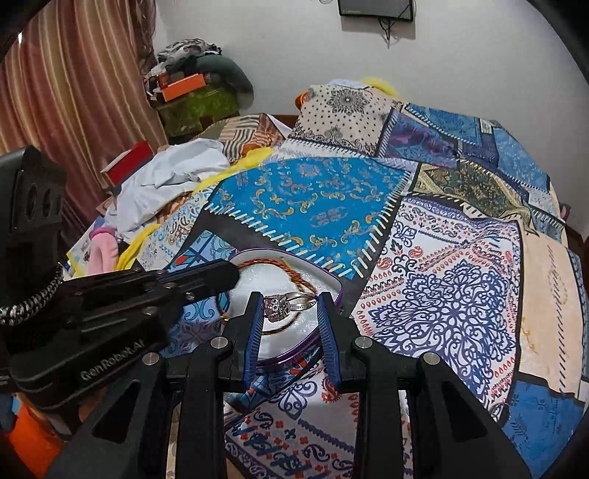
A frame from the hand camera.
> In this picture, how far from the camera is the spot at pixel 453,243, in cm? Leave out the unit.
19.8
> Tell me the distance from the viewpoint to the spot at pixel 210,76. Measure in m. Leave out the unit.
1.121
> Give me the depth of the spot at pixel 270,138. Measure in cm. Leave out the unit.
87.9
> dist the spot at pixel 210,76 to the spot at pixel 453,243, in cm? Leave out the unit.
158.4
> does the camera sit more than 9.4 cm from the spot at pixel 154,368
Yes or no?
No
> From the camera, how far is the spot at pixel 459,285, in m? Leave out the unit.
0.142
